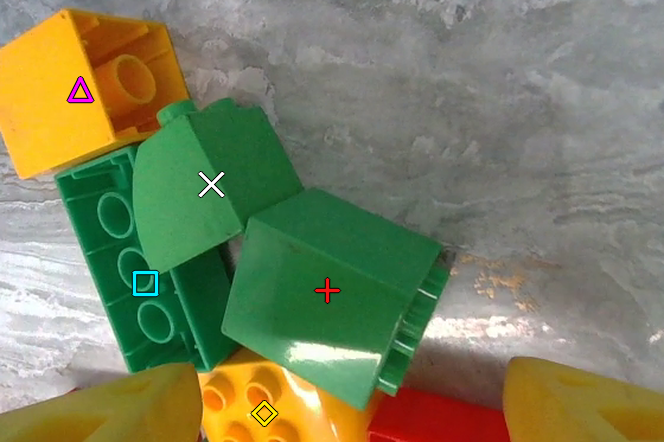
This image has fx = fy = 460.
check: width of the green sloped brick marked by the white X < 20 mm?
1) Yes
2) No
2
